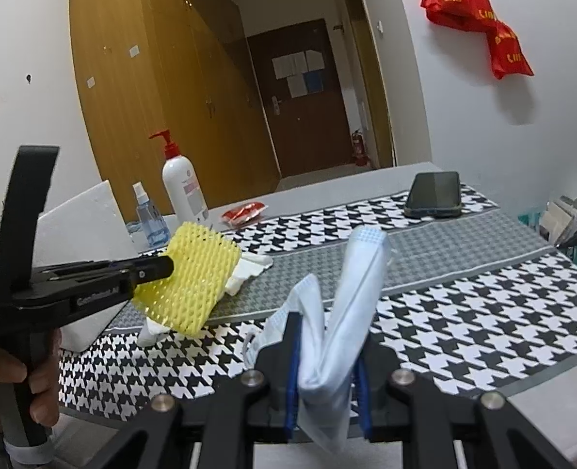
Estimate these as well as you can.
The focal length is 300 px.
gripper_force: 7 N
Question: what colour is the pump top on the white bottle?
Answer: Red

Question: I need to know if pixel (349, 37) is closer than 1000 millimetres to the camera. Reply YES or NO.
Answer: NO

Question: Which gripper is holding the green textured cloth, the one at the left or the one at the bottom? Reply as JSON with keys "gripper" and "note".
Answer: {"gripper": "left", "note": "the textured cloth is yellow, not green"}

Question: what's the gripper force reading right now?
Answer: The gripper force reads 7 N.

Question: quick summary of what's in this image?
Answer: Two black grippers hold pieces of cloth over a table with a black-and-white patterned cover, with bottles and a phone-like device on it and a wooden cabinet and a door behind.

